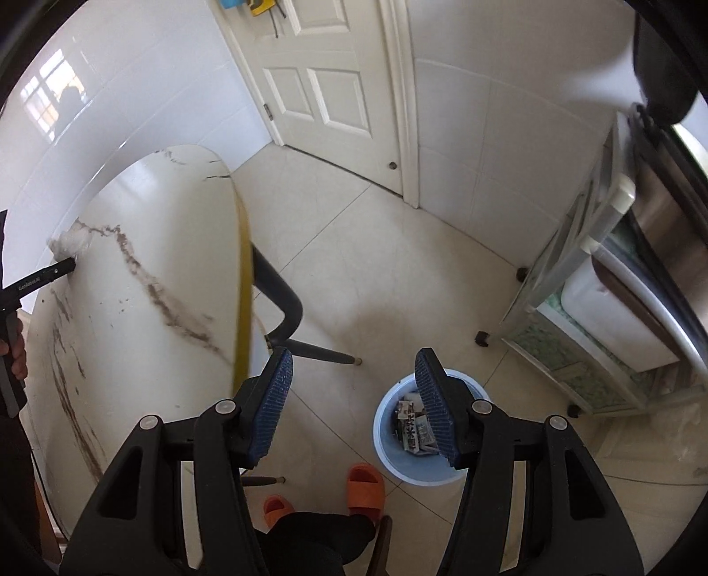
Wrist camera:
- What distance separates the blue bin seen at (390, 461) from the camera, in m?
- About 0.438 metres
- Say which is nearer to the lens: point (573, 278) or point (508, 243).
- Point (573, 278)
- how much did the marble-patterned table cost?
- i can't tell the table's price from a photo.
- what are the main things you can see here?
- a table, door, wheeled rack, round tub, orange slippers and gripper fingers
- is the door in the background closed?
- yes, the door looks closed.
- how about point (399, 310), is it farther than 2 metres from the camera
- No
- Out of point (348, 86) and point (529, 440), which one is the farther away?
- Point (348, 86)
